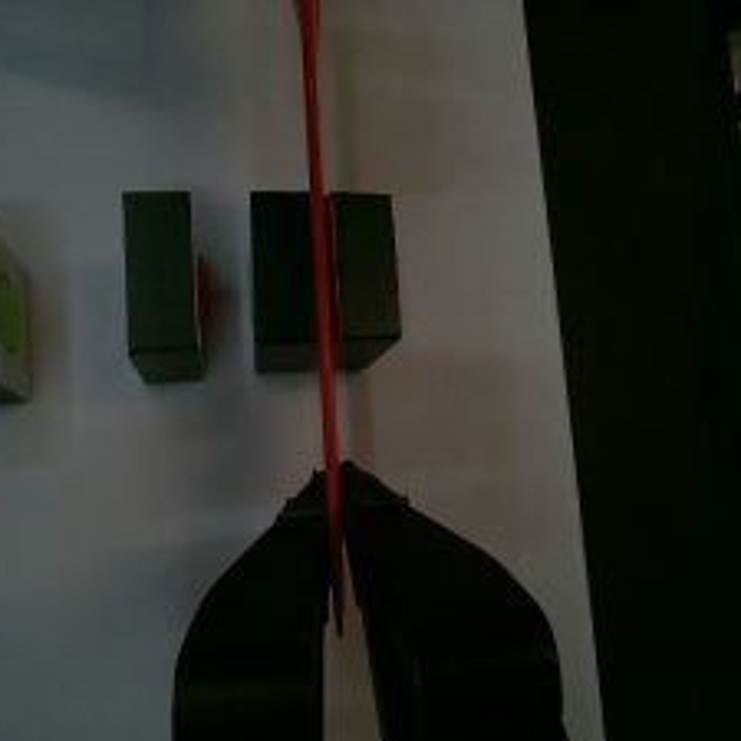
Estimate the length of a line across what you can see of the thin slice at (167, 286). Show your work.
True size ≈ 1.8 cm
Edge pixels: (125, 288), (198, 286)
Apparent size = √((198 − 125)² + (288 − 286)²) = 73 px
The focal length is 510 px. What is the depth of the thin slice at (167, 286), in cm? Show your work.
Distance from the camera = focal length × true size / apparent size = 510 × 1.8 / 73 = 12.6 cm
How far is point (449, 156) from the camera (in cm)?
18.2
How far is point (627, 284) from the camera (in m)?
0.188
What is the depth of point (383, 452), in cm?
16.9
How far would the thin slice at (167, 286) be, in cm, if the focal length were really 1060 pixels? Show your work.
Distance from the camera = focal length × true size / apparent size = 1060 × 1.8 / 73 = 26.1 cm
